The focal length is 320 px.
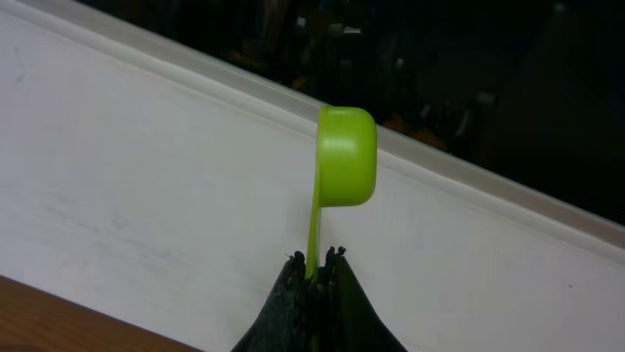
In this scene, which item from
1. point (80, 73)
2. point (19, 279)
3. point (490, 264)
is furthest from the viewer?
point (19, 279)

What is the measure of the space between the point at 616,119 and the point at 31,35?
1.916 ft

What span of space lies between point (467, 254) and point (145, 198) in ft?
1.19

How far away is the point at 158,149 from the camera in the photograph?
0.33 meters

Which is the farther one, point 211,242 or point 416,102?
point 211,242

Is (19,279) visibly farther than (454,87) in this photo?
Yes

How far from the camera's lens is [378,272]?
1.182 ft

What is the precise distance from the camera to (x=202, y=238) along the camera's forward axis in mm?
371

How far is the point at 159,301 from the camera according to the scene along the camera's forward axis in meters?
0.42

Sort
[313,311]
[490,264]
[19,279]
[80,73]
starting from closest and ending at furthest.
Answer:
[313,311] < [80,73] < [490,264] < [19,279]

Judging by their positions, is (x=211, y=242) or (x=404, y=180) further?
(x=211, y=242)

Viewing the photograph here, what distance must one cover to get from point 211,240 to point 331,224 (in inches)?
5.63

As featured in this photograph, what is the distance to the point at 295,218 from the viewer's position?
13.64 inches

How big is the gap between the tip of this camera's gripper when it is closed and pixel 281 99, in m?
0.24

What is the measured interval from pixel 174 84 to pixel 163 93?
0.60 inches

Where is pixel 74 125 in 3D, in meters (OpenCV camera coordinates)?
(-0.251, -0.052, 0.335)

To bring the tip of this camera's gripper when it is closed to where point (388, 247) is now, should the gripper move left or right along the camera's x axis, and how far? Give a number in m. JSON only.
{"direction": "right", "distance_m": 0.086}

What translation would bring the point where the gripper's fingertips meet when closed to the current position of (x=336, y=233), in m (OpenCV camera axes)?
(0.030, 0.029, 0.252)

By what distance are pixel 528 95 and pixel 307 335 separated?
0.36 meters

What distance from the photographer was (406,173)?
314mm

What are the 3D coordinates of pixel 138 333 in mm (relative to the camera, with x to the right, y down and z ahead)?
(-240, 224, 440)

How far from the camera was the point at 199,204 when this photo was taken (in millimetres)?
354

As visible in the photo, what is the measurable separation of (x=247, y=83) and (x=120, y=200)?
0.674 feet

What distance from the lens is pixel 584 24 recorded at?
29.8 centimetres

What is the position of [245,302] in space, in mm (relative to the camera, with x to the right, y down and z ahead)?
(-81, 163, 401)

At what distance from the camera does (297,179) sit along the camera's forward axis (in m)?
0.33

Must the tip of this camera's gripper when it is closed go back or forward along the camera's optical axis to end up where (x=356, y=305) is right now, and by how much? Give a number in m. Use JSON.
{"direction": "back", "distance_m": 0.030}
